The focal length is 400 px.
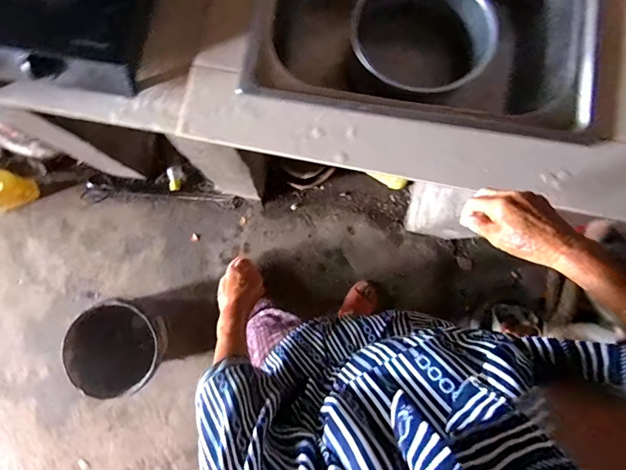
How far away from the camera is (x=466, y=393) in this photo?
0.22m

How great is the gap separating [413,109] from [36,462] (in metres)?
1.43

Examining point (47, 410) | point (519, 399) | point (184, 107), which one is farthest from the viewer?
point (47, 410)

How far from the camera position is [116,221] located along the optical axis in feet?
3.98

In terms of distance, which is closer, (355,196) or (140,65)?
(140,65)

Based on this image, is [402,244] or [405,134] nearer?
[405,134]

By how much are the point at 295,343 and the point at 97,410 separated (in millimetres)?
1046

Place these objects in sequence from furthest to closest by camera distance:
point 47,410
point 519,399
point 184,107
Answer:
point 47,410 > point 184,107 > point 519,399

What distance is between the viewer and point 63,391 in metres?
1.19

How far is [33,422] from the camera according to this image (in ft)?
3.88

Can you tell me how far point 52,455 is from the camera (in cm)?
118.3

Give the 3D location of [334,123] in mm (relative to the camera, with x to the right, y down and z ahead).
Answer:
(30, -166, 583)

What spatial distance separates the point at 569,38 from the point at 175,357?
1176 mm

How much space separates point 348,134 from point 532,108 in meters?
0.40

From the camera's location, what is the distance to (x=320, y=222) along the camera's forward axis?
51.40 inches

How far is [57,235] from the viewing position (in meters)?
1.20

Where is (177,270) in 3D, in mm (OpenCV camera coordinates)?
(-436, 112, 1249)

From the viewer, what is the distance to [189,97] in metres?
0.57

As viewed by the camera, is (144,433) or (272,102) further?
(144,433)

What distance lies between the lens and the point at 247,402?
1.150 feet

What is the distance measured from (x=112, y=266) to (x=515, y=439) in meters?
1.25

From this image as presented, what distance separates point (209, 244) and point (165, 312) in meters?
0.25

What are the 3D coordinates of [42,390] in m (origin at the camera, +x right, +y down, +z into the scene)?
(-0.824, 0.470, 1.180)
